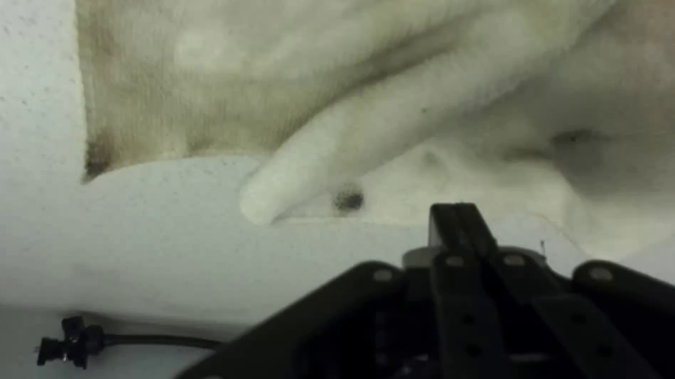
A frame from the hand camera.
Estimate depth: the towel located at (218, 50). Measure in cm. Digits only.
18.3
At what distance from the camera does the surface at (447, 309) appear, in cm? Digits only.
10.1
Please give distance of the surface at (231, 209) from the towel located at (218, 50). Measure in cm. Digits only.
13.1
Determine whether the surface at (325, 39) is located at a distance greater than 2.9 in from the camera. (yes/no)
yes
